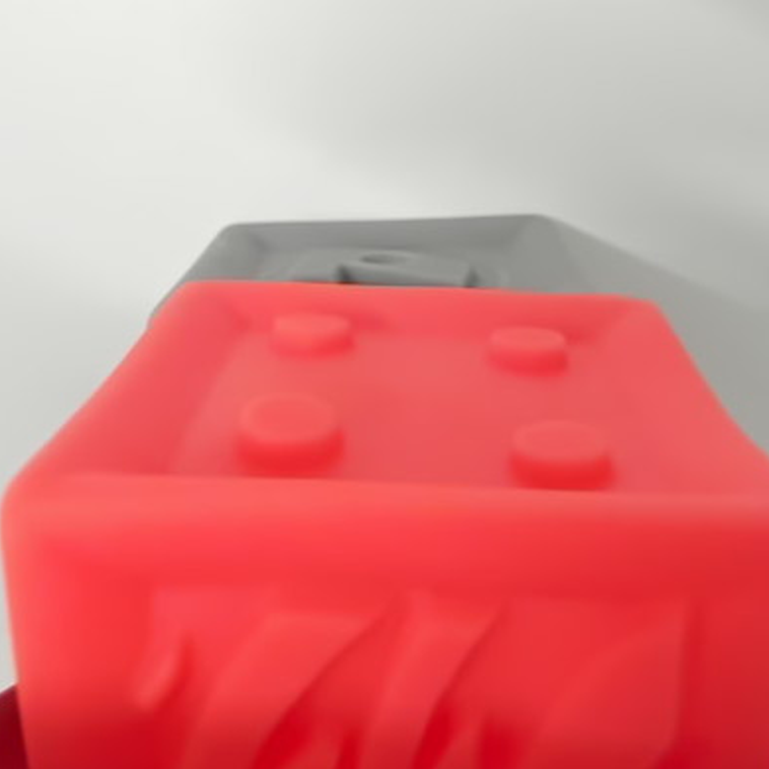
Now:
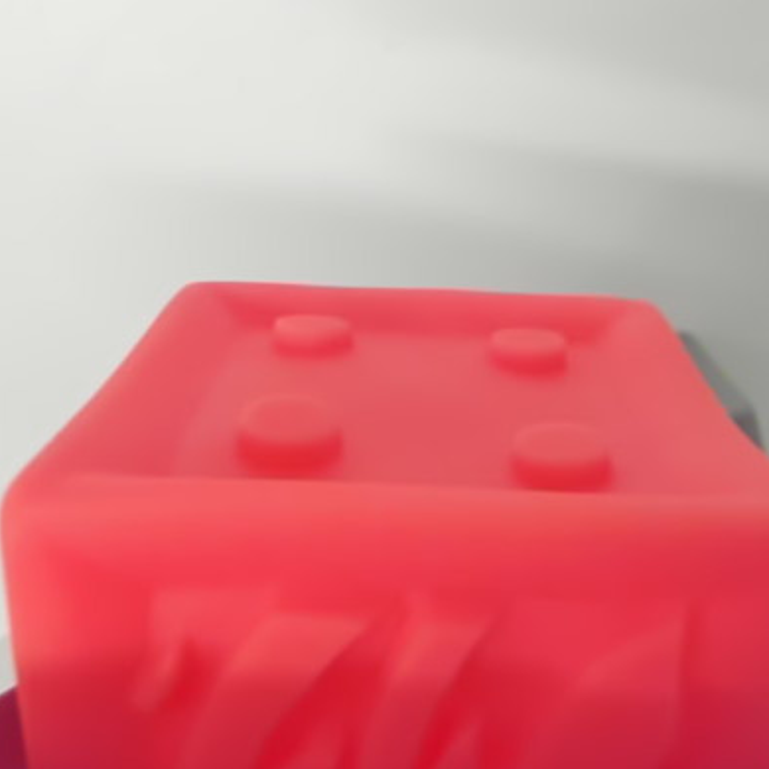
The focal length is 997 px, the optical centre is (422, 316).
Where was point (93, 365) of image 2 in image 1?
out of view
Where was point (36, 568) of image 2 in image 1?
on the gripper
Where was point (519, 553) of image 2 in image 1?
moved
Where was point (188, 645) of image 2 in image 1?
moved
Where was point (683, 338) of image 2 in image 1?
[542, 223]
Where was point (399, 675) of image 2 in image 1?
moved
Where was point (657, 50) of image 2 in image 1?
out of view
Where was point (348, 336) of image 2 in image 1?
moved
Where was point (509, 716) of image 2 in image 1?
moved
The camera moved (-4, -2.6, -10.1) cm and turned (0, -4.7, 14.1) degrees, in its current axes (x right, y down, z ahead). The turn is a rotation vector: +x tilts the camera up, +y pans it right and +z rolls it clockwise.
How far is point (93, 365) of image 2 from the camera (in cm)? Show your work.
Match in image 1: out of view, so can't triangulate
Depth by eye: about 26.5 cm
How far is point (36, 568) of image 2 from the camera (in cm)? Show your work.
Match in image 1: it moves with the camera, so can't triangulate
Depth by eye: about 6.8 cm
